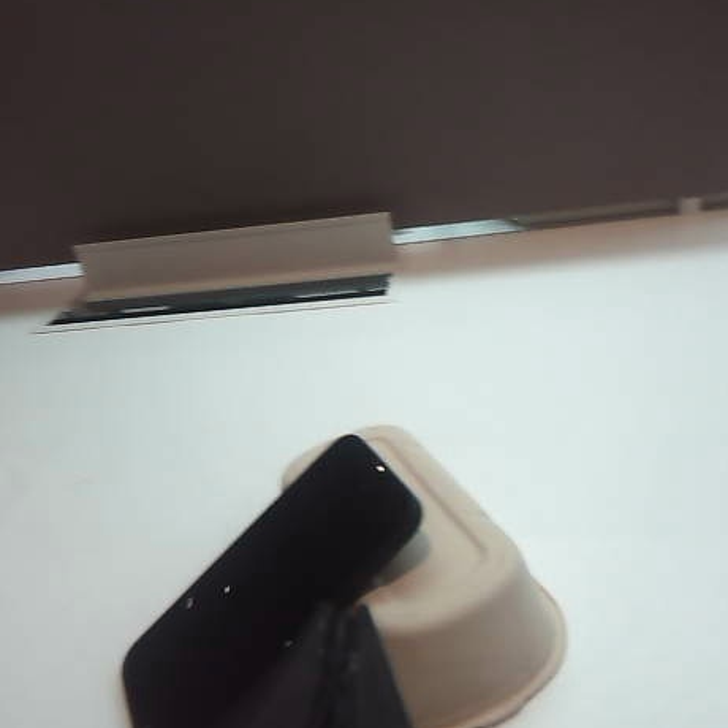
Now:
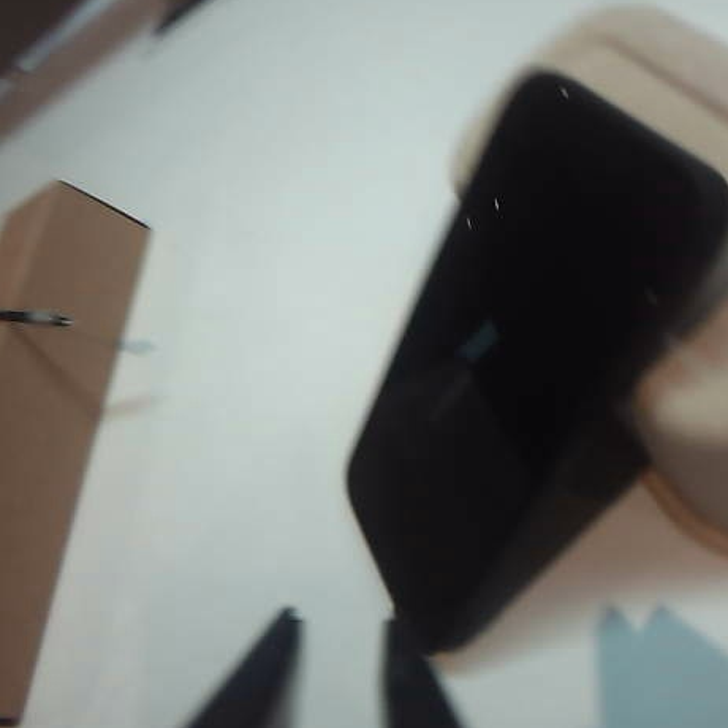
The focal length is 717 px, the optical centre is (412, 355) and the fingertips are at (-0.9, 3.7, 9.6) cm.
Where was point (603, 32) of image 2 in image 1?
[382, 436]
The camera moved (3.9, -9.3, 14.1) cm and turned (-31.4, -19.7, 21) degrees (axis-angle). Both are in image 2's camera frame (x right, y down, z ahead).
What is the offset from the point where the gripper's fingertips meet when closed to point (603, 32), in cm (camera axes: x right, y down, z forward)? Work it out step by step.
In image 1: (382, 436)
Lens distortion: too large to triangulate
Depth ≈ 22.5 cm
Right of the camera = (x - centre x) × depth / focal length = (603 - 412) × 22.5 / 717 = 6.0 cm
Down from the camera = (y - centre y) × depth / focal length = (32 - 355) × 22.5 / 717 = -10.1 cm
From the fingertips = (right, down, depth) - fingertips = (6.0, -10.1, 22.5) - (-0.9, 3.7, 9.6) = (6.9, -13.8, 12.9) cm
Would closing now pinch that exact spot? no
